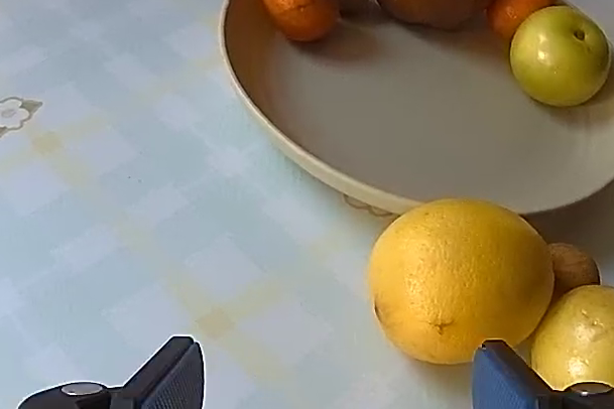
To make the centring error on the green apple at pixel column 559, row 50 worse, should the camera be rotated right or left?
Left.
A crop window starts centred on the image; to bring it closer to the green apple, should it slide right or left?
Right.
